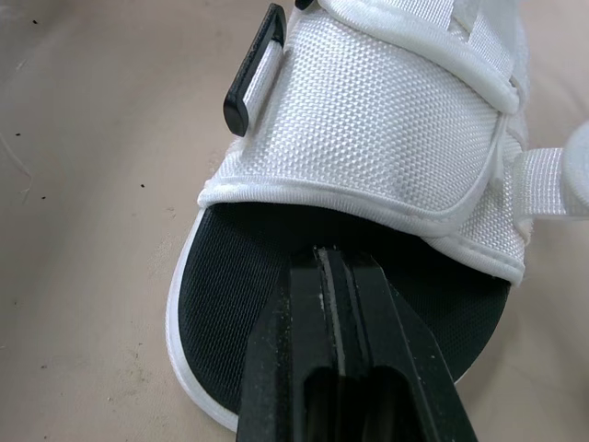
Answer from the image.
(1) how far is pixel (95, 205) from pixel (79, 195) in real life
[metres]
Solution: 0.007 m
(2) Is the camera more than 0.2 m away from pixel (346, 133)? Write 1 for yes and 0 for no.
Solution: 0
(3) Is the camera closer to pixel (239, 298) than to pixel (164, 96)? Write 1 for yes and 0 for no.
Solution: 1
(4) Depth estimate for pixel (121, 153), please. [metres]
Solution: 0.129 m
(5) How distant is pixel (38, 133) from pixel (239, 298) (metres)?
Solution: 0.098 m
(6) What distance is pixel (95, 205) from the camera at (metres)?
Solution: 0.116 m
